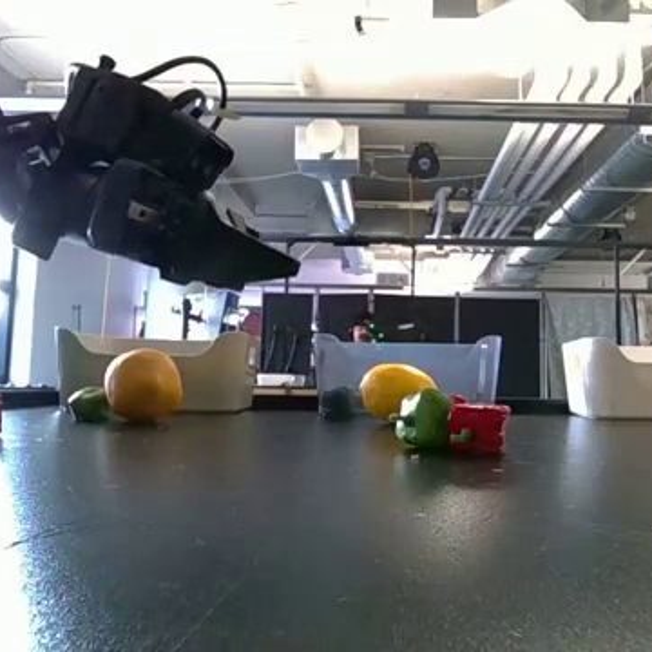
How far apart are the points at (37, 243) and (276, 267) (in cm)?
19.4
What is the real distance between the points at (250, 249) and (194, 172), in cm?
7.9
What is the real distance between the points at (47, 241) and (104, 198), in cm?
15.2
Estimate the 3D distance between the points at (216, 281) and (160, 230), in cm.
5.6
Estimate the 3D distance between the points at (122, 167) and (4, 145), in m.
0.13
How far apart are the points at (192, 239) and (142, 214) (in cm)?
4.2
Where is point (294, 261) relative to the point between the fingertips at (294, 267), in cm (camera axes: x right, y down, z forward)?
0.1, -0.3, -0.4
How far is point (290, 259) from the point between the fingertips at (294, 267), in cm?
0.7
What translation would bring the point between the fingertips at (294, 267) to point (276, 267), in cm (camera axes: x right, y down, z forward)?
-1.2, 0.0, -0.5
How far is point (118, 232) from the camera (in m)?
0.34
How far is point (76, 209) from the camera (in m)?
0.42
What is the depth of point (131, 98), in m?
0.45
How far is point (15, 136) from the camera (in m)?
0.41
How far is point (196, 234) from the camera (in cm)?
40.5
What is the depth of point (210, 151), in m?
0.44
